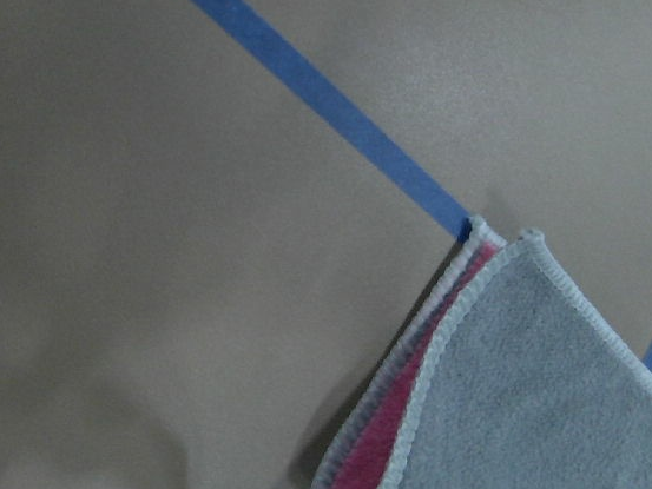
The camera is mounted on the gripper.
[INFO] measured depth of point 373,163: 18 centimetres
[INFO] point 73,51 depth from viewpoint: 14 centimetres
[INFO] measured distance point 73,51 to point 373,163: 9 centimetres
